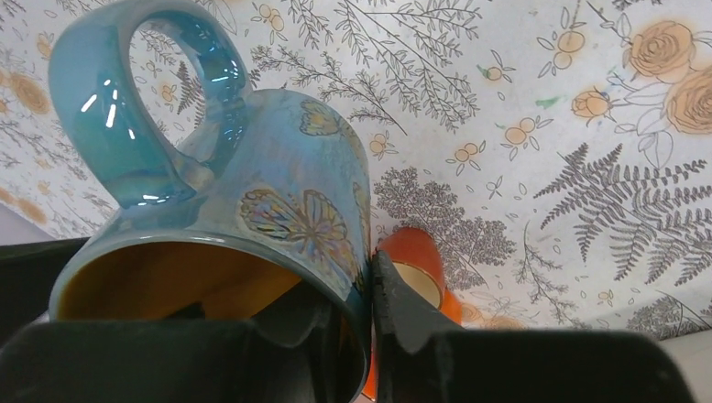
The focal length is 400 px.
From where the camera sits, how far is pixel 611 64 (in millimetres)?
212

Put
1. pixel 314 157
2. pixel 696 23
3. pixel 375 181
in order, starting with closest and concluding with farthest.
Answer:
pixel 314 157, pixel 696 23, pixel 375 181

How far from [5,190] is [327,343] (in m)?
0.59

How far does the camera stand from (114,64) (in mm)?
85

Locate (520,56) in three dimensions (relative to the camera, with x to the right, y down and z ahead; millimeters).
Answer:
(94, -83, 224)

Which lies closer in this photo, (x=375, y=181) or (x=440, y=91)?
(x=440, y=91)

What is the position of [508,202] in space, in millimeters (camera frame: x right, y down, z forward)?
(109, 1, 282)

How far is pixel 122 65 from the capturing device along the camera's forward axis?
0.282ft

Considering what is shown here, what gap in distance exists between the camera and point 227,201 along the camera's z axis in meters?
0.10

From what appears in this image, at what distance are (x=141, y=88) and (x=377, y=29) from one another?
0.21 meters

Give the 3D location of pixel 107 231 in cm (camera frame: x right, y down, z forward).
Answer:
(-5.8, 0.7, 9.2)

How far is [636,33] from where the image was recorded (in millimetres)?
200

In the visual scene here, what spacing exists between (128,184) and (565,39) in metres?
0.22

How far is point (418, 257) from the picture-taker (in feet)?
0.92

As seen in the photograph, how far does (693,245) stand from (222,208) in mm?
304

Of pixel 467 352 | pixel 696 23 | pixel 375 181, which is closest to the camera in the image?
pixel 467 352

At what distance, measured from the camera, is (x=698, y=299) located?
0.28 metres

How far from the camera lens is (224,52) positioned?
5.38 inches

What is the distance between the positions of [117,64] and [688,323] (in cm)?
38.9

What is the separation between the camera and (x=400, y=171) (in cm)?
29.4

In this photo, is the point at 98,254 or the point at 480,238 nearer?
the point at 98,254

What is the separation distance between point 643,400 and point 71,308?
0.387ft

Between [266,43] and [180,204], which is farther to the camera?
[266,43]
